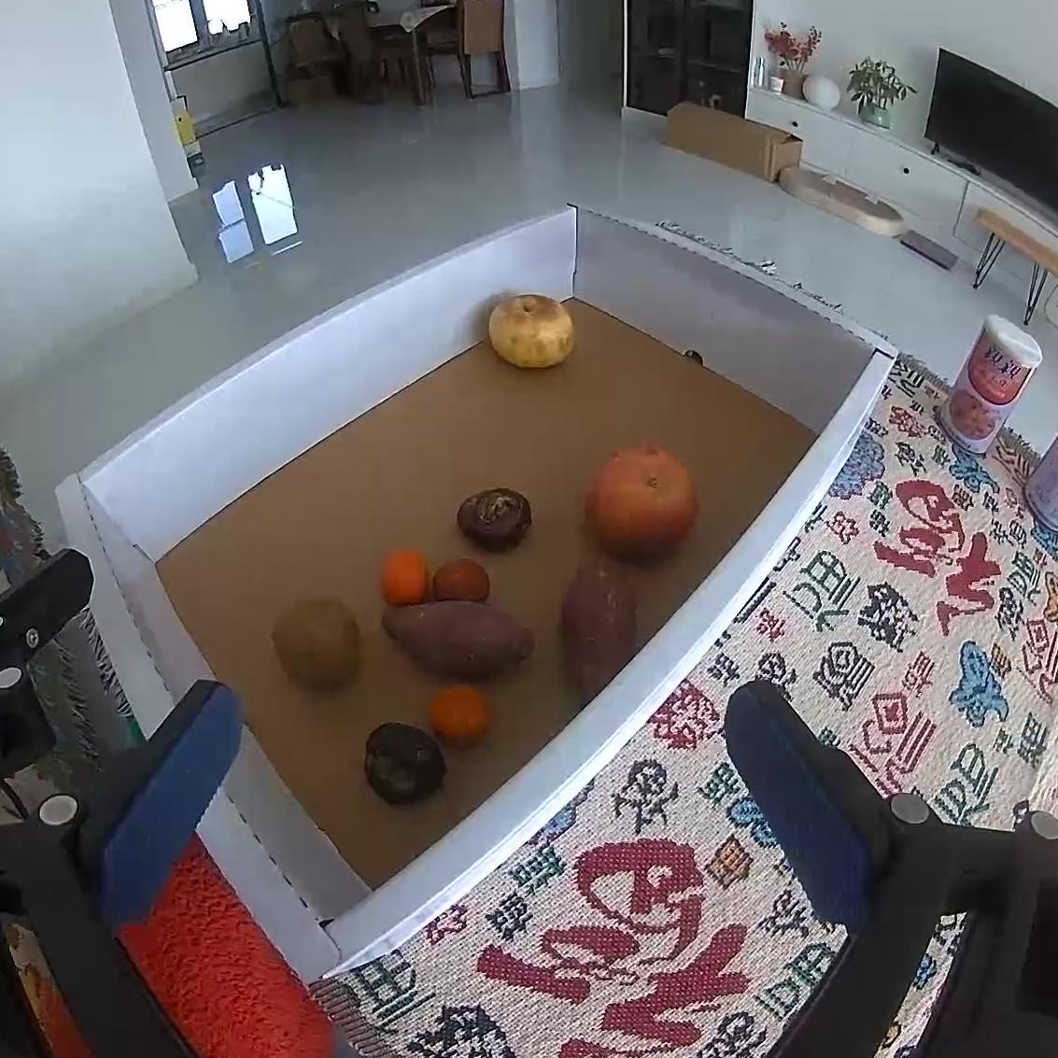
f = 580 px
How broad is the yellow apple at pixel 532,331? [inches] 2.8
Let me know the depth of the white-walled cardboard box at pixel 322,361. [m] 0.377
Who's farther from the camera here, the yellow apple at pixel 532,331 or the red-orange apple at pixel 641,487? yellow apple
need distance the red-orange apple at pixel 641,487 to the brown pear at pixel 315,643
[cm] 19.6
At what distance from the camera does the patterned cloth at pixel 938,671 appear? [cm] 27.8
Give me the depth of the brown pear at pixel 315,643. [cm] 28.5
